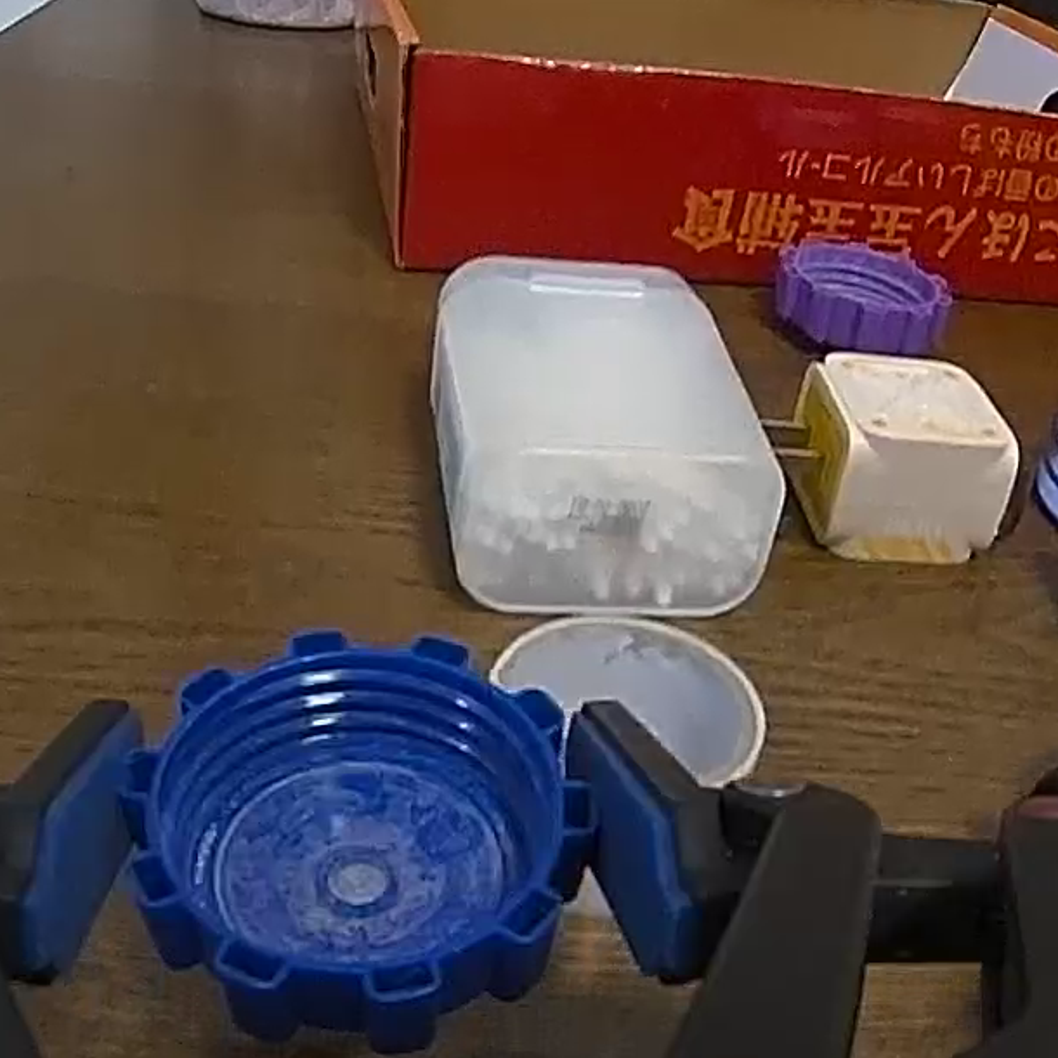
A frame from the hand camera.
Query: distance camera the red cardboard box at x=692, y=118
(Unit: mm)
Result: roughly 377 millimetres
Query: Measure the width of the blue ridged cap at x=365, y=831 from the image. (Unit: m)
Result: roughly 0.049 metres
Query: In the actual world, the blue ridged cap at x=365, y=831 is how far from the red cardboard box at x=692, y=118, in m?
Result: roughly 0.289 metres
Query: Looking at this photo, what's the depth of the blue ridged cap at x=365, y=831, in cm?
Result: roughly 14.4 centimetres
